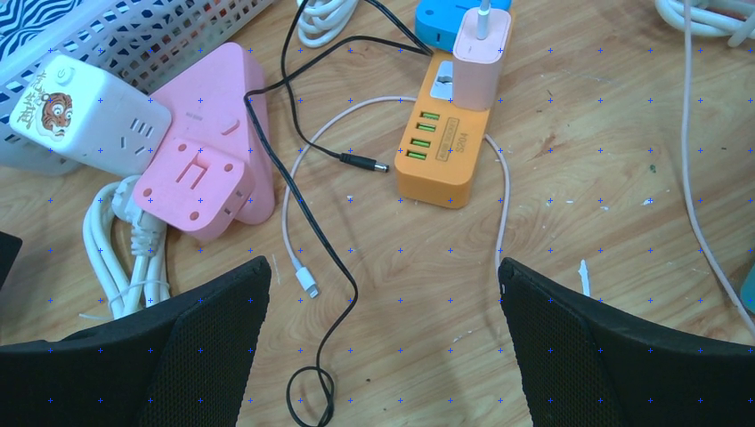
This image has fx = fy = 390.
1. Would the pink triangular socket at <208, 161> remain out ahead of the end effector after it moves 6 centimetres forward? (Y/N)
Y
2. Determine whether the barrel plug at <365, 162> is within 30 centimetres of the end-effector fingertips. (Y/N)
Y
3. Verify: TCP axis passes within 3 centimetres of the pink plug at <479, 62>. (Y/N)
N
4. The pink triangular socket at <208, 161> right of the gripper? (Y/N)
N
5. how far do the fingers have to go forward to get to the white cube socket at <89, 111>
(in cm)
approx. 10.7 centimetres
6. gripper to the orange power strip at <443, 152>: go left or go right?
right
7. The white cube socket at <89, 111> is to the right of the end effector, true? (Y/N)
N
